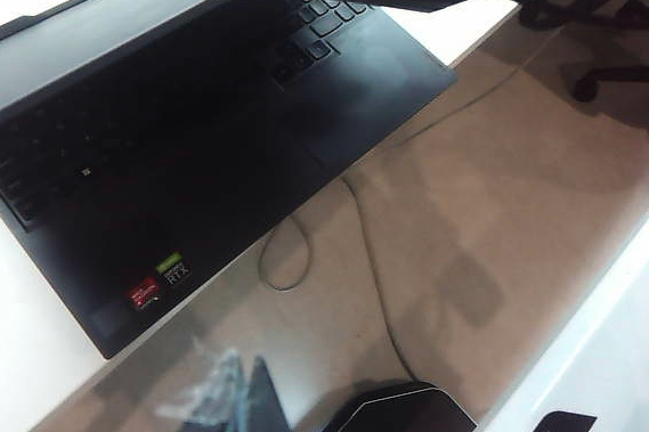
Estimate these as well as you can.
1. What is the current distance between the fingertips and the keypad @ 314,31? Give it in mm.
398
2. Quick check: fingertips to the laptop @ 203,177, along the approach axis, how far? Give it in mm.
258
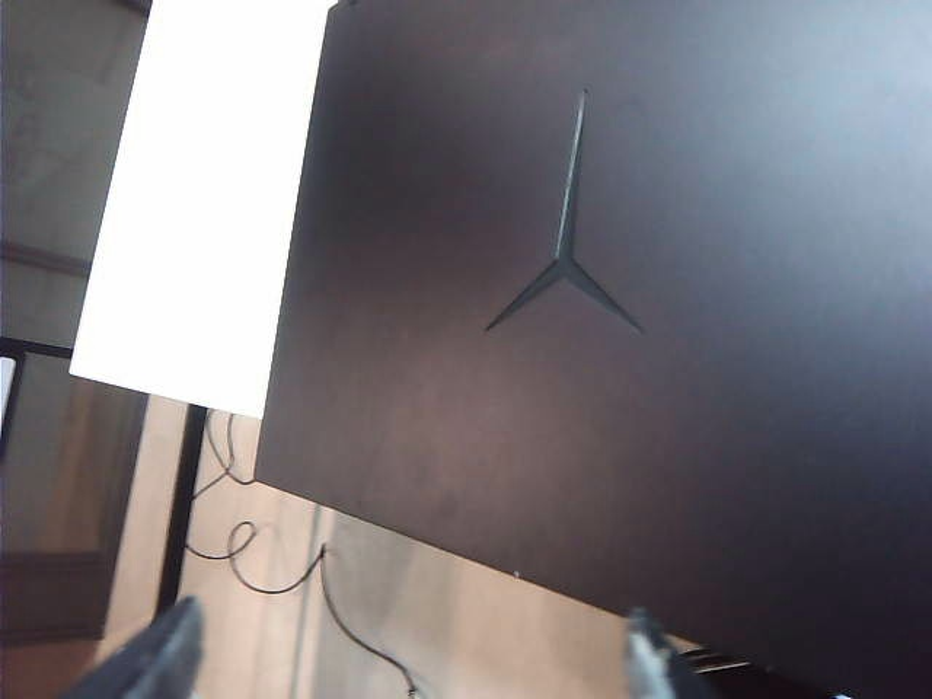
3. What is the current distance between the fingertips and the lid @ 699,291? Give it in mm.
115
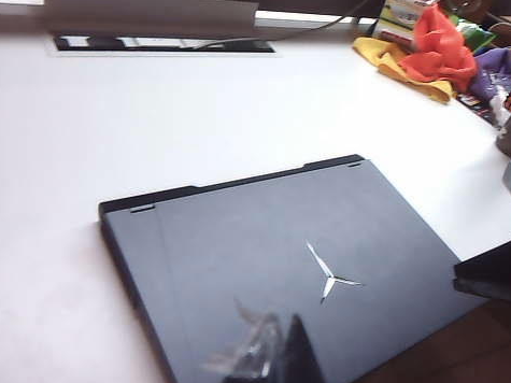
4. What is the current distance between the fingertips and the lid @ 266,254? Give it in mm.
422
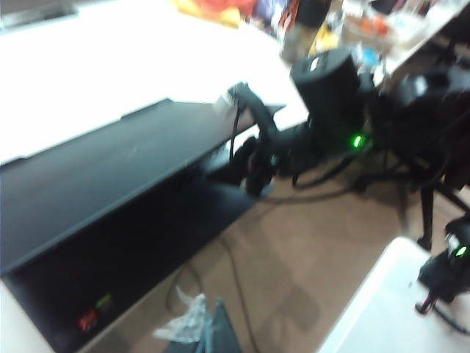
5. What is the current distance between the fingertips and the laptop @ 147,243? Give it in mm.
347
